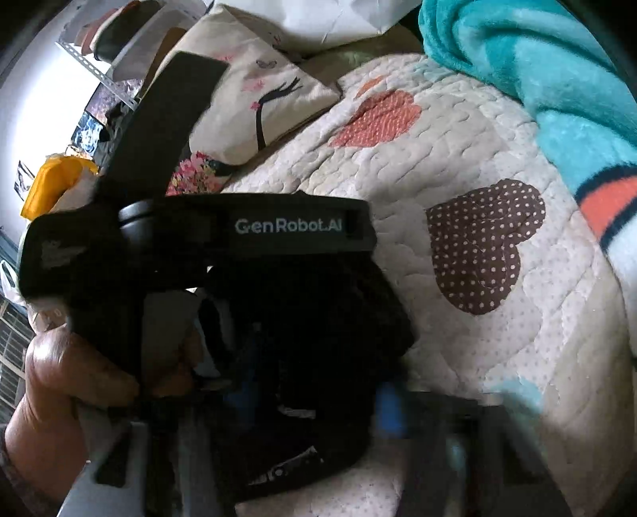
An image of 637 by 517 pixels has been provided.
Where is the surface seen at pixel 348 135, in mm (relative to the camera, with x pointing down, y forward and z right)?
(-137, 211, 32)

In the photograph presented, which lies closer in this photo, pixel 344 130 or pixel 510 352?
pixel 510 352

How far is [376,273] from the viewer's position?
0.129 m

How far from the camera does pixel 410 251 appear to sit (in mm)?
128

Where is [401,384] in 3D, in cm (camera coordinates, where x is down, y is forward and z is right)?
(4.8, 9.4, 3.7)

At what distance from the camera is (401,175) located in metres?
0.155

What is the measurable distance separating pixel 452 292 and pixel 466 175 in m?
0.076

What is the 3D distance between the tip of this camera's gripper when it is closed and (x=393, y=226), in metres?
0.082

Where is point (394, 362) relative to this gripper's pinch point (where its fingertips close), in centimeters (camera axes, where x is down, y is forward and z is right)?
(0.4, -2.7, 3.5)

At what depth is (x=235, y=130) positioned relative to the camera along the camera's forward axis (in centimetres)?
29.5

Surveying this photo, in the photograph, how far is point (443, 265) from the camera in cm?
11.0

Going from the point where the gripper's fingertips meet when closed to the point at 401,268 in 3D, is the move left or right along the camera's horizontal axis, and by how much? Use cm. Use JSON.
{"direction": "right", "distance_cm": 4.5}

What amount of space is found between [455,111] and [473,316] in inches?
6.38

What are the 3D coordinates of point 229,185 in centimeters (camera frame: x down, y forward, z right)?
(-14.5, 36.5, -14.0)

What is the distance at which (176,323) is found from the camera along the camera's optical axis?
0.318 feet

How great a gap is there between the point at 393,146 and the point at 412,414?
0.604ft

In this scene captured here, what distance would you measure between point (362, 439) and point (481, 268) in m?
0.095

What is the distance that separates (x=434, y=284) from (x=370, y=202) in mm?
80

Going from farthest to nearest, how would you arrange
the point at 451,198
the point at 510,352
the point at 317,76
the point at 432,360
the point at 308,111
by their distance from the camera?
the point at 317,76, the point at 308,111, the point at 451,198, the point at 432,360, the point at 510,352

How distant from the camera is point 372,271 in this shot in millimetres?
129

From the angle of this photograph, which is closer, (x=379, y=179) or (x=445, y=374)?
(x=445, y=374)

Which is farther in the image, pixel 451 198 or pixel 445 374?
pixel 451 198

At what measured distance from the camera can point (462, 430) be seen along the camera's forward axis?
0.061m

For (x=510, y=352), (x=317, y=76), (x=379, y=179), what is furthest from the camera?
(x=317, y=76)

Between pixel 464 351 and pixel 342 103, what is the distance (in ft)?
1.055

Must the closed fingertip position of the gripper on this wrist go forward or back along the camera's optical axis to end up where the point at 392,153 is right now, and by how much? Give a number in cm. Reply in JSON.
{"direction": "forward", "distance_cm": 3.9}

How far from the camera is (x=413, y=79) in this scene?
18.3 cm
